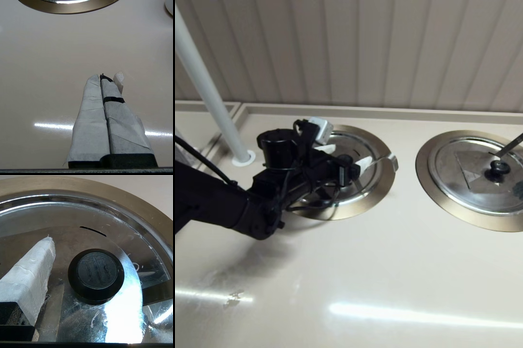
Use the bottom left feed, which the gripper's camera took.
What's the grasp width for the black knob near (96,273)? Roughly is fine. Spell it out.
Answer:
four centimetres
